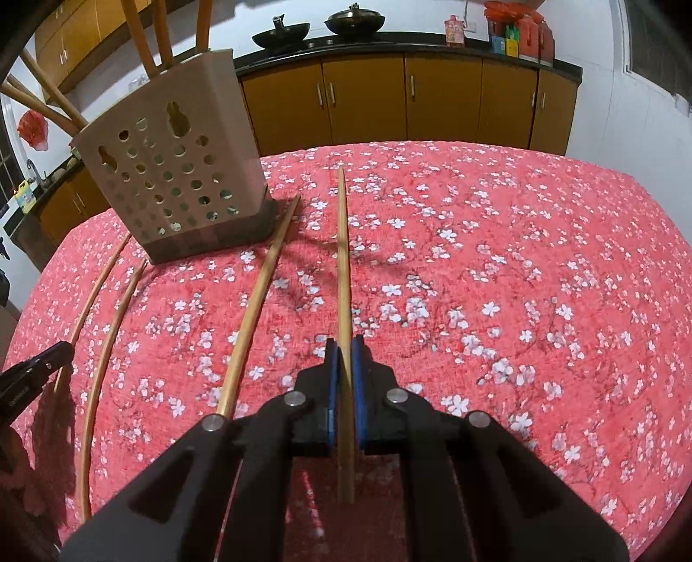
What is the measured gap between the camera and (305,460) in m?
0.097

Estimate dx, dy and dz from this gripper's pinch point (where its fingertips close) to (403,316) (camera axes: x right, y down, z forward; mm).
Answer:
(30, -18, 10)

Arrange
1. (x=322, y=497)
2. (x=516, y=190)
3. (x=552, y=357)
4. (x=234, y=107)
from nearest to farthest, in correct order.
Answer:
(x=322, y=497) < (x=552, y=357) < (x=234, y=107) < (x=516, y=190)

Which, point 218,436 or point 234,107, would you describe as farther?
point 234,107

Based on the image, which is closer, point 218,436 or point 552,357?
point 218,436

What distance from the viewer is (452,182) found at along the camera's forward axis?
22.2 centimetres

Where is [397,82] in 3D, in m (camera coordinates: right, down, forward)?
(0.245, -0.929, 0.966)

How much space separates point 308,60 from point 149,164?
3.814 feet

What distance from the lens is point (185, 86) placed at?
0.097 meters

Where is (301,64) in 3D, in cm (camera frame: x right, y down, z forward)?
(-19.5, -96.6, 87.6)

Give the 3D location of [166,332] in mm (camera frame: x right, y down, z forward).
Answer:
(-121, 34, 148)

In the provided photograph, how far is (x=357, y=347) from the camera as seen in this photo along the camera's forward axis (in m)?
0.110

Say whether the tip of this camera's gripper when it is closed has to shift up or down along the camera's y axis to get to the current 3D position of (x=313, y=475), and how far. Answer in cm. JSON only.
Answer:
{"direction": "down", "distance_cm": 4.7}

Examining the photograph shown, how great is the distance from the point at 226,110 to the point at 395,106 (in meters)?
1.235

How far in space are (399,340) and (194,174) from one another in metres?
0.163

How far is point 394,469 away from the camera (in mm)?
91

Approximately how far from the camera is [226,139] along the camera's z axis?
0.433 feet

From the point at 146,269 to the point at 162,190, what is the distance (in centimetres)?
9.2

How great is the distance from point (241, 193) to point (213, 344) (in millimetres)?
100

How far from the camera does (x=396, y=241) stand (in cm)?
17.7

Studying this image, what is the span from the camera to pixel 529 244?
0.532 feet

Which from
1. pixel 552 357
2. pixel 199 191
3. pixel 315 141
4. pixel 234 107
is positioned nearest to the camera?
pixel 552 357

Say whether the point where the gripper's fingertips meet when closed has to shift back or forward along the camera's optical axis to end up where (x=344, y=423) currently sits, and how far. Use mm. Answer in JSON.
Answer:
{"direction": "back", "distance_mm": 25}

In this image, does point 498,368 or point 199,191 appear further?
point 199,191

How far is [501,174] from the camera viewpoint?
0.230m

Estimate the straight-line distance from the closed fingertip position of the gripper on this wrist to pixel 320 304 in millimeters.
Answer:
35

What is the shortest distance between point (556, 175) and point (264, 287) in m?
0.346
